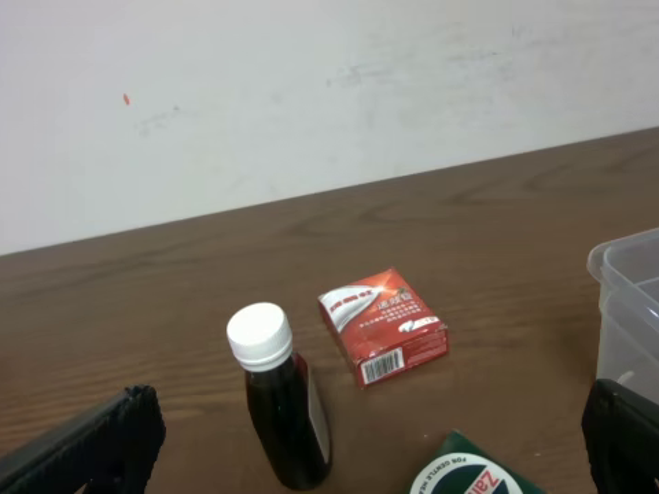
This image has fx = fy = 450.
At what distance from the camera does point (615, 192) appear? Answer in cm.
Around 47.3 centimeters.

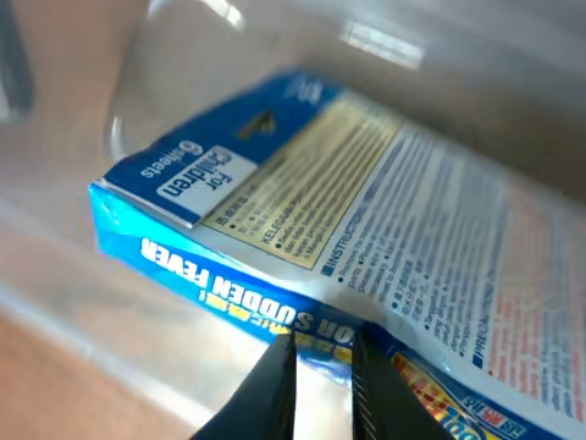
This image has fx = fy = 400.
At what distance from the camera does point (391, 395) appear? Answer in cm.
Around 6.3 centimeters.

